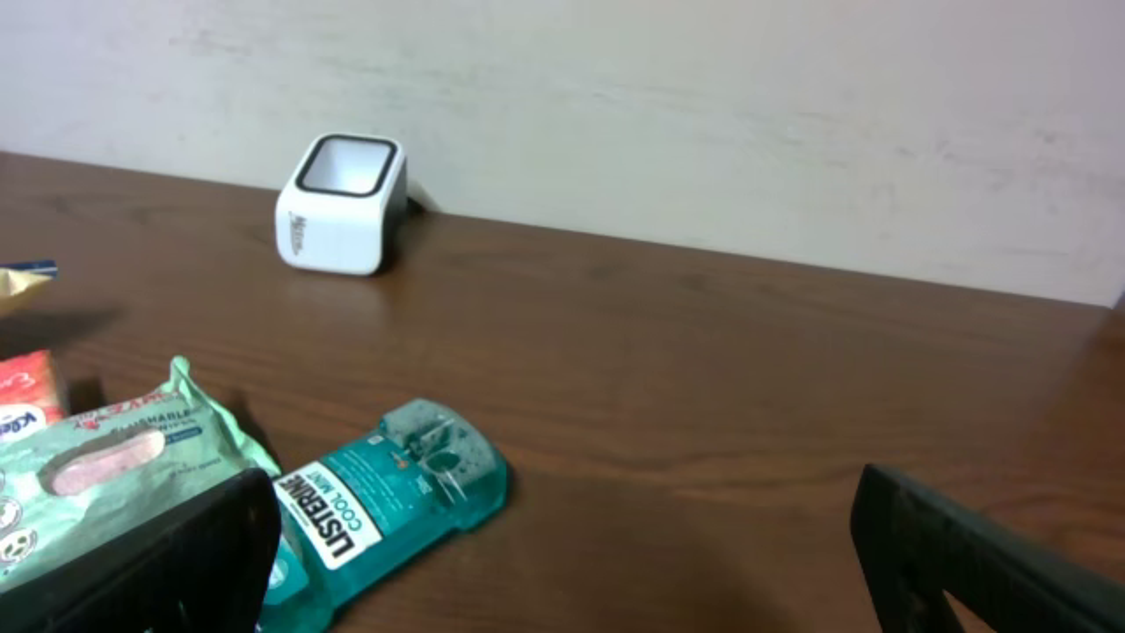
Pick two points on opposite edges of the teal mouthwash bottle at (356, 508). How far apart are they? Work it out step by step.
True size: about 6.3 cm
Edge pixels: (322, 457), (396, 566)
Apparent size = sqrt((396 - 322)^2 + (566 - 457)^2) = 132 px
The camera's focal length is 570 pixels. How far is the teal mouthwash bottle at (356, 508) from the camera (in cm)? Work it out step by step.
Depth = focal length * true size / apparent size = 570 * 6.3 / 132 = 27.2 cm
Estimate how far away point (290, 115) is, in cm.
58.1
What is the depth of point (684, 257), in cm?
58.9
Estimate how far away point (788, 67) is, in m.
0.518
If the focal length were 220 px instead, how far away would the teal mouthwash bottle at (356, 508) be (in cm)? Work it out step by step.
Depth = focal length * true size / apparent size = 220 * 6.3 / 132 = 10.5 cm
